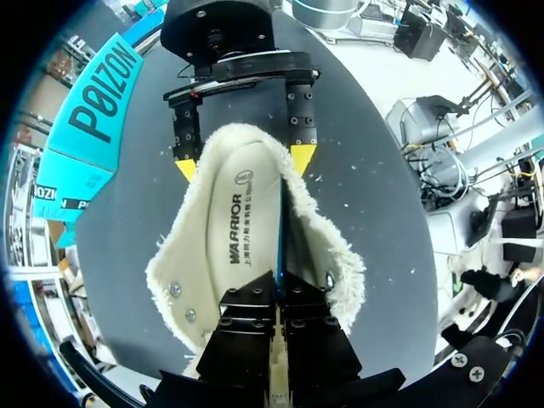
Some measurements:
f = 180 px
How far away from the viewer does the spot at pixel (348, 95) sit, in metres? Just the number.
0.168

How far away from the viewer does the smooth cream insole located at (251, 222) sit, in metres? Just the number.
0.123

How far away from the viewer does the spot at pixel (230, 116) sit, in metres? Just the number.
0.181

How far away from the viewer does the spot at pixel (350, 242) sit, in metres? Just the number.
0.153

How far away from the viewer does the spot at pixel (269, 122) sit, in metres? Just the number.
0.174

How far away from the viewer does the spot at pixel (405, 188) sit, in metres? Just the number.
0.151

